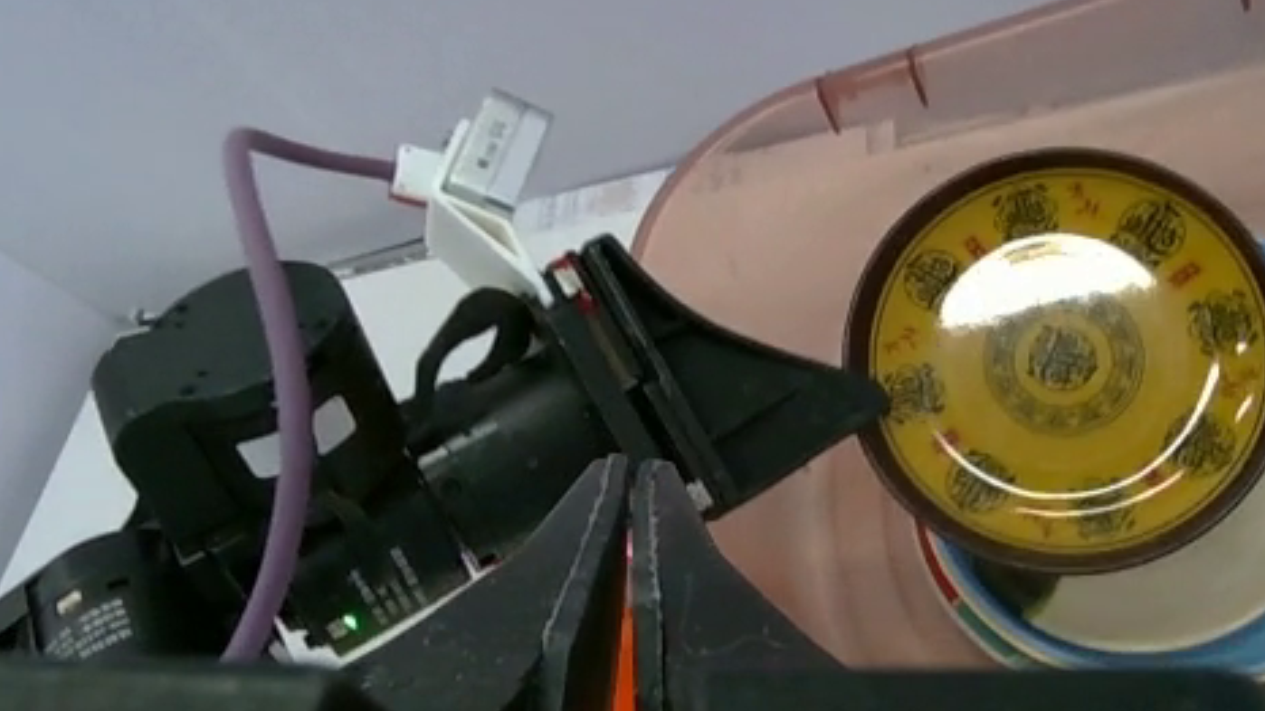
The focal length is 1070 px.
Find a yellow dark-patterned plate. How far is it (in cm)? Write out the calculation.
Location: (1070, 327)
Endpoints: (1030, 155), (1115, 567)
Apparent size = √((1115 - 1030)² + (567 - 155)²) = 421 px
Physical size ≈ 14.0 cm
Distance from the camera = focal length × physical size / apparent size = 1070 × 14.0 / 421 = 35.6 cm
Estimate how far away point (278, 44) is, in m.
0.71
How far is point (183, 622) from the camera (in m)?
0.30
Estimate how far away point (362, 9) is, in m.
0.68
